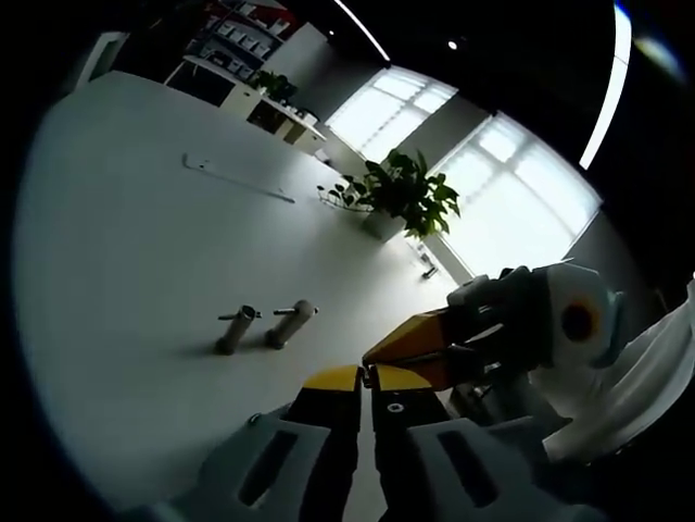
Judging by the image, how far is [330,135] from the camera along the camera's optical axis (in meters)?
3.50

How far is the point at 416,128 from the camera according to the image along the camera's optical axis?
2631mm

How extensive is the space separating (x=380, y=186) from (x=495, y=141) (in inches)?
93.62

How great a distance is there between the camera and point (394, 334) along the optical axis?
128 millimetres

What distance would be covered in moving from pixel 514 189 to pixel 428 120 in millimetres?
1451

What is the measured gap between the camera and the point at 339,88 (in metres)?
3.58

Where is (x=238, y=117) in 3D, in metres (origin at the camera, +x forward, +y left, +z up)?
(0.707, 0.513, 0.610)

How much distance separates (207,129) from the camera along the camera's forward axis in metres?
0.44

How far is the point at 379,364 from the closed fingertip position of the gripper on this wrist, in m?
0.008

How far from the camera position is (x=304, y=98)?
4.03 metres

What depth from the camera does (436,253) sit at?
241.6 cm

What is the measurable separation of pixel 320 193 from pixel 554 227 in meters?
2.42

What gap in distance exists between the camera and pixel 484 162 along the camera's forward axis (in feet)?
7.31

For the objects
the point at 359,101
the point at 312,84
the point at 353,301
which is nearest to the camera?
the point at 353,301

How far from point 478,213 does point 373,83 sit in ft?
10.27

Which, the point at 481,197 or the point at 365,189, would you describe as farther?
the point at 481,197

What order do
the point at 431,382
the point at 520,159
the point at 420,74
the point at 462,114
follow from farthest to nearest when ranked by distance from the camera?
the point at 420,74, the point at 462,114, the point at 520,159, the point at 431,382

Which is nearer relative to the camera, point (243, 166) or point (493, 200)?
point (243, 166)

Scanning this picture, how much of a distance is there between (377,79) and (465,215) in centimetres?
310.6

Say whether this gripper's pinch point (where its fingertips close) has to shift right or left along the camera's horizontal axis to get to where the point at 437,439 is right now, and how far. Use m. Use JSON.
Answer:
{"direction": "right", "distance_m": 0.018}

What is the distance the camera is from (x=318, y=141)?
9.667 feet

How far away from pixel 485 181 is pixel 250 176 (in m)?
2.54

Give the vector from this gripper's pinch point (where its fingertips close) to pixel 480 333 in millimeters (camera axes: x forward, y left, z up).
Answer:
(18, -74, 14)

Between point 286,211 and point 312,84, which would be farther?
point 312,84

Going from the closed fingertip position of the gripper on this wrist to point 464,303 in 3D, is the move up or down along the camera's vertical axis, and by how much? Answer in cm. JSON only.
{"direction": "up", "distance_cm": 3.5}

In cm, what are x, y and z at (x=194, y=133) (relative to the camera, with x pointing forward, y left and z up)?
(37.9, 40.7, 32.2)

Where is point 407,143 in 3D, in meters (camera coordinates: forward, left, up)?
(2.678, -0.595, 1.604)
